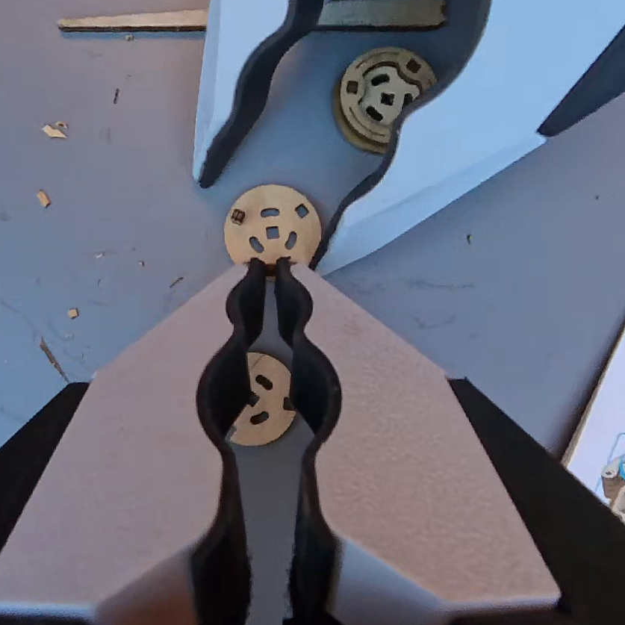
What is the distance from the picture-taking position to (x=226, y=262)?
16.1 centimetres

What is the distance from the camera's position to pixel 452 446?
8.5 centimetres

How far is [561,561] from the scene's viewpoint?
0.070 metres

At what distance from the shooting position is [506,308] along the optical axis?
0.545 ft

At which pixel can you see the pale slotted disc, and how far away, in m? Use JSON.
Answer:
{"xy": [274, 228], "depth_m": 0.162}

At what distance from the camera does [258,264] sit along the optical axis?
13.8 centimetres

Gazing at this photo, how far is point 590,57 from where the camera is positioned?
0.351ft

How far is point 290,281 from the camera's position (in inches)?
4.96

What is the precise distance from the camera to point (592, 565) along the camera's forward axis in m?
0.070

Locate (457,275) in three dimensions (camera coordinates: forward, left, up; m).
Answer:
(0.166, -0.038, 0.010)

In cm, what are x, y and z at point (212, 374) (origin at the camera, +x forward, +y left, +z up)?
(9.7, 1.7, -1.0)
